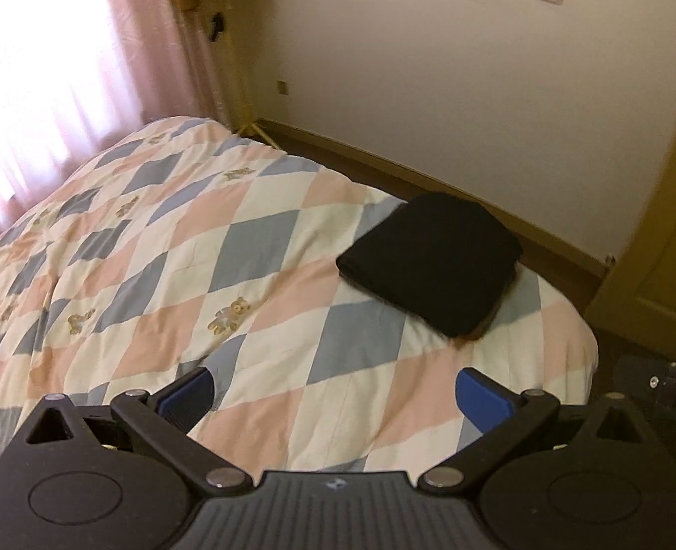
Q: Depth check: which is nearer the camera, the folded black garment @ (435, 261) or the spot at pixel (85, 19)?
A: The folded black garment @ (435, 261).
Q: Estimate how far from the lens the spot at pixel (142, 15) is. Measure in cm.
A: 126.4cm.
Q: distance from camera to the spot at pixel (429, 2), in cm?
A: 106.6cm.
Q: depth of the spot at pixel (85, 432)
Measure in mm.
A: 66mm.
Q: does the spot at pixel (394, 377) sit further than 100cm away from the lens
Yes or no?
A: No.
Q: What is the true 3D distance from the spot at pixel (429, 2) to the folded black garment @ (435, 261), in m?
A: 1.116m.
